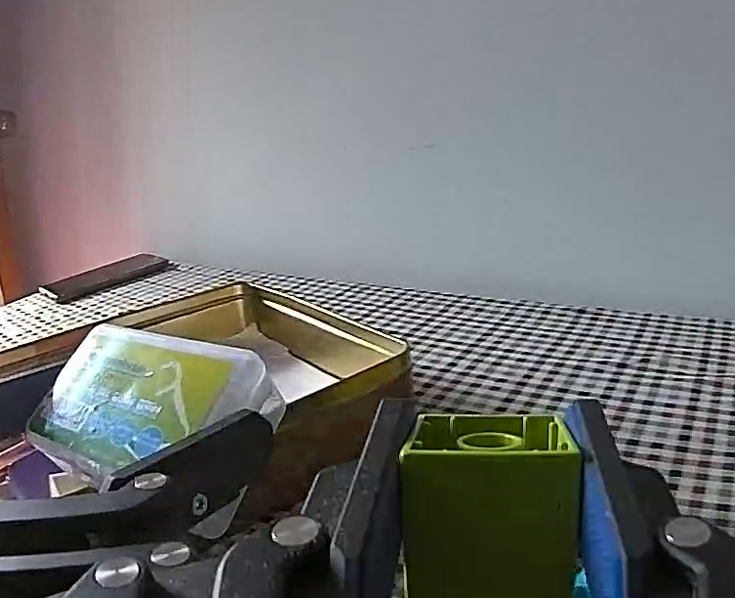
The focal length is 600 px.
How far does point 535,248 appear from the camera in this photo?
0.51 meters

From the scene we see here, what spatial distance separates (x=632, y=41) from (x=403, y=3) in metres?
0.21

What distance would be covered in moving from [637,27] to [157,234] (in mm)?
637

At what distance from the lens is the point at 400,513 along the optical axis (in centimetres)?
10.2

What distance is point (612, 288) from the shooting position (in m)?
0.49

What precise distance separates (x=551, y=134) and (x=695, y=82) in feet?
0.43

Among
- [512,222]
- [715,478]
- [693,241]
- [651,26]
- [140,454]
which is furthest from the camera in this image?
[512,222]

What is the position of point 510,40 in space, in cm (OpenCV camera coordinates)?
(11.6, -22.0, 46.7)

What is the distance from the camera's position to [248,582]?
0.07 meters

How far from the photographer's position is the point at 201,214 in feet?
2.37

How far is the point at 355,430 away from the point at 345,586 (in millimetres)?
227

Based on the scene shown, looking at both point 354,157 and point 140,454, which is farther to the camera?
point 354,157

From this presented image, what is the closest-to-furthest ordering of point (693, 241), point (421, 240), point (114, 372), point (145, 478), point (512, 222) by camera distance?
point (145, 478)
point (114, 372)
point (693, 241)
point (512, 222)
point (421, 240)

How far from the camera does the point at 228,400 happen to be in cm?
15.7

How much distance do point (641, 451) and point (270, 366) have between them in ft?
0.81

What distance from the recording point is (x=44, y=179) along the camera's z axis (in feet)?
3.02

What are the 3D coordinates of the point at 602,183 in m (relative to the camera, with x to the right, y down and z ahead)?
(0.194, -0.096, 0.464)

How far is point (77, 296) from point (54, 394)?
0.49 meters

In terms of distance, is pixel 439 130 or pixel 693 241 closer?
pixel 693 241

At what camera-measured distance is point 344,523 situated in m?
0.09

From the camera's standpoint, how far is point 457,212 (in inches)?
21.42

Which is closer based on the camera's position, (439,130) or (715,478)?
(715,478)

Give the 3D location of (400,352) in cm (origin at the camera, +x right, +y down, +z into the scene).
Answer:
(1.7, 2.8, 31.4)
